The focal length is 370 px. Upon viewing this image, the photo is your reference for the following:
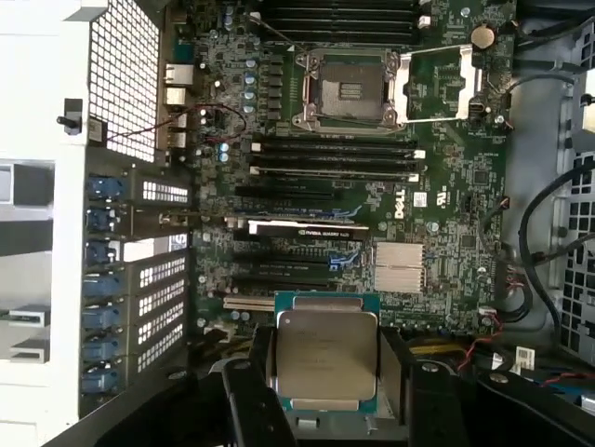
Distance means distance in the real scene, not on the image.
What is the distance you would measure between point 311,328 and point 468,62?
0.860ft

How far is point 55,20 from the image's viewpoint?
36.8cm

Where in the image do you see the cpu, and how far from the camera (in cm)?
(325,352), 15.7 cm

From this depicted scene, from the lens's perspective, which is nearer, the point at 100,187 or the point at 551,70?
the point at 100,187

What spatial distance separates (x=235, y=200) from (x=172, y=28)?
161mm

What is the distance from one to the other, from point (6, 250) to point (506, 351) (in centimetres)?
42.7

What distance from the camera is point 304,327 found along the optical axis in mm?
158

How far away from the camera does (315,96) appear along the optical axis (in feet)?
1.097

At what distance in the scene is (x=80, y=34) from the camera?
7.60 inches

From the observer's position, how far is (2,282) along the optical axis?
0.375 m

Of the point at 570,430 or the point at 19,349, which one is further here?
the point at 19,349

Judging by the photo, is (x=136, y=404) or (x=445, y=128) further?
(x=445, y=128)

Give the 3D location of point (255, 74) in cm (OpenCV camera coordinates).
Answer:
(-4.0, -14.1, 33.7)

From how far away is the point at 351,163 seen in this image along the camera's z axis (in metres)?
0.334

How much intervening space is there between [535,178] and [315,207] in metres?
0.210

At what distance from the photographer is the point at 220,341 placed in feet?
1.084

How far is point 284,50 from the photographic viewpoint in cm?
33.6

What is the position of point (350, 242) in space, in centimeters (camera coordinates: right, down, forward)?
(4.8, 1.3, 34.0)
